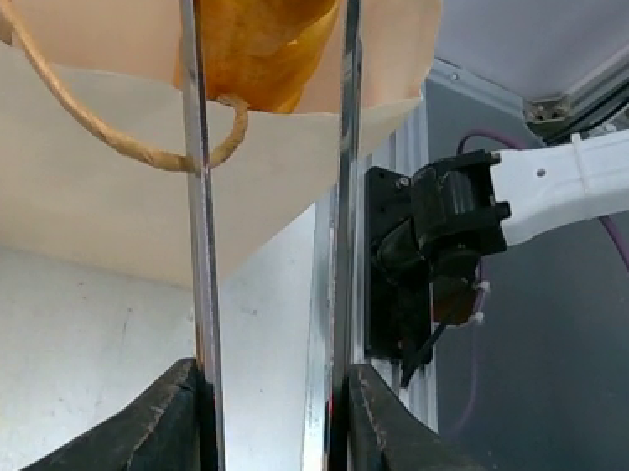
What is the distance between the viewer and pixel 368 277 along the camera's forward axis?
0.616 meters

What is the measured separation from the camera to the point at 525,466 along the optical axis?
0.621 m

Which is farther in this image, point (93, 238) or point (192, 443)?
point (93, 238)

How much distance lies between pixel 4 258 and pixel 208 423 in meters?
0.396

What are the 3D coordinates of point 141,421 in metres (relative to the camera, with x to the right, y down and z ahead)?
(-0.028, 0.030, 0.103)

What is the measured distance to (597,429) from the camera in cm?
68.9

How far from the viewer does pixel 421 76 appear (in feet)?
0.967

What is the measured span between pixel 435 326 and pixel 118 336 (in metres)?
0.299

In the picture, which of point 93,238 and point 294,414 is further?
point 294,414

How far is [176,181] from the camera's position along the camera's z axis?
368mm

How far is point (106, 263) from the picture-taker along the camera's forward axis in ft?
1.631

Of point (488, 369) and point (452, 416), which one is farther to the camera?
point (488, 369)

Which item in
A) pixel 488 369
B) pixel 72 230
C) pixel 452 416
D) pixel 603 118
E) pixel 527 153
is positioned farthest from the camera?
pixel 603 118

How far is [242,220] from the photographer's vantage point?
1.220 ft

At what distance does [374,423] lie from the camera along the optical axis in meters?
0.103

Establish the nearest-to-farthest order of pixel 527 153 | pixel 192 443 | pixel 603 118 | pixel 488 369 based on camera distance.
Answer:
1. pixel 192 443
2. pixel 527 153
3. pixel 488 369
4. pixel 603 118

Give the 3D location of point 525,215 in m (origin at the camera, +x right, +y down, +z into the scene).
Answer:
(0.159, -0.014, 0.501)

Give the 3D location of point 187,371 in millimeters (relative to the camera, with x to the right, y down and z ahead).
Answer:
(-27, 28, 135)

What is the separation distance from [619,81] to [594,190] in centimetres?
35.9

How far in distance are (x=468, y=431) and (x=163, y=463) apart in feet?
1.822

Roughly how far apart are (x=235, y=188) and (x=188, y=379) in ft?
0.705

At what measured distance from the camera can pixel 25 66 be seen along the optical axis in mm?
278

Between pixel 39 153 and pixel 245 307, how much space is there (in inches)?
9.61
